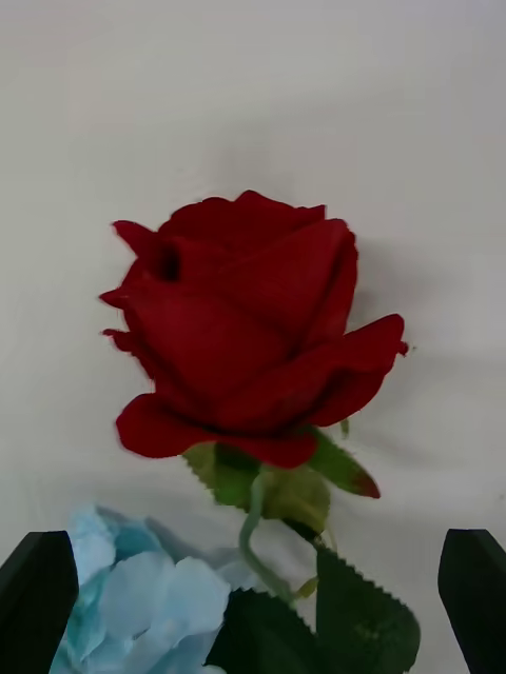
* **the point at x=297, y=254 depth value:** 0.10 m
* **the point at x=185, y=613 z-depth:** 0.16 m
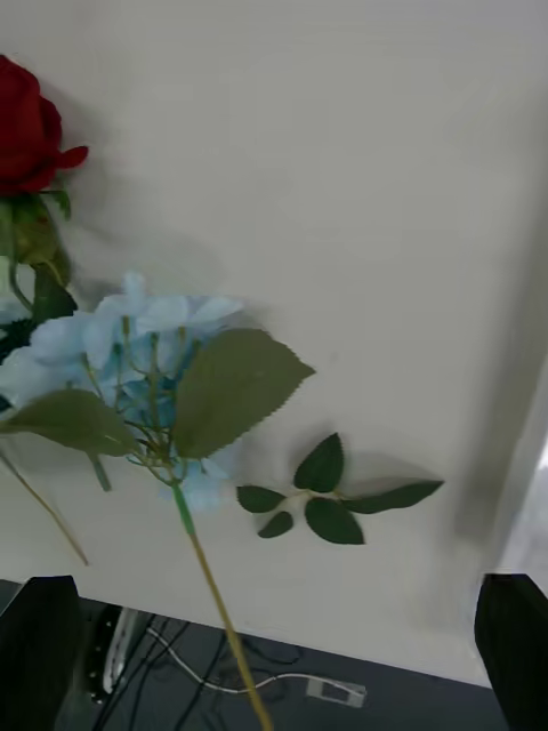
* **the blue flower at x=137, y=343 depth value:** 0.26 m
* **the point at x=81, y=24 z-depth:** 0.24 m
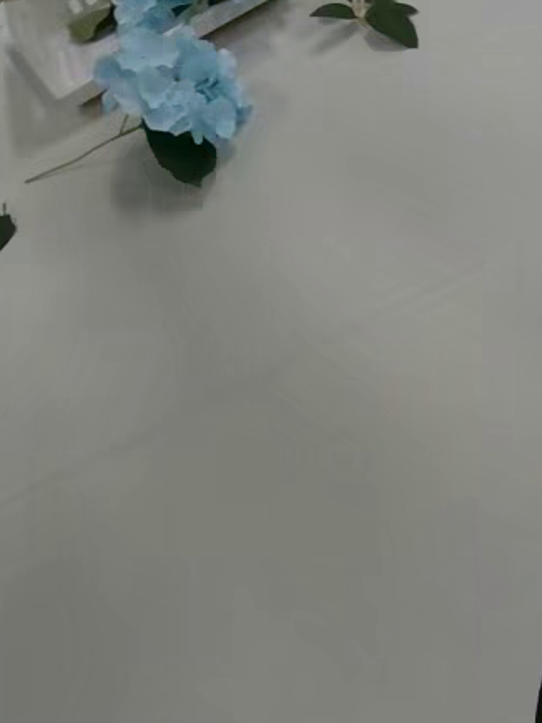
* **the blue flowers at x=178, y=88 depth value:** 0.64 m
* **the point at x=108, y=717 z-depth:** 0.41 m
